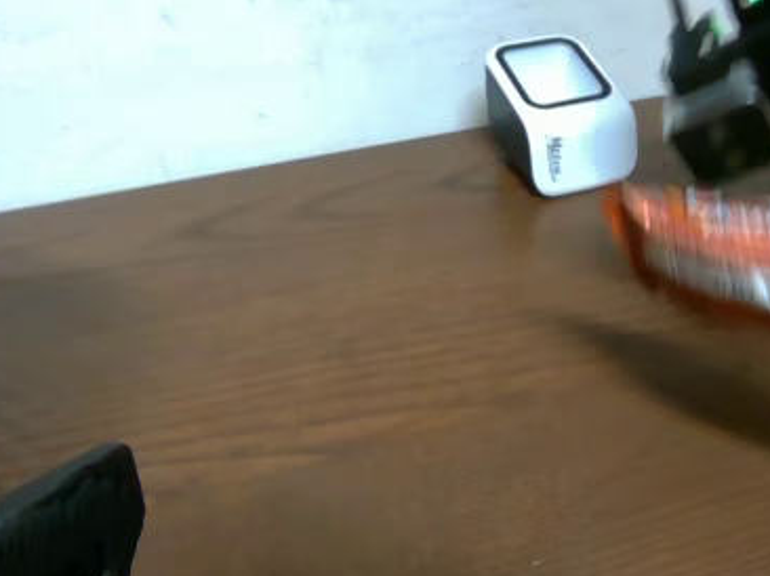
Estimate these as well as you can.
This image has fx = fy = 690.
Operator: For a two-finger grasp, how wide is the white barcode scanner near 560,116, in m?
Robot: 0.106
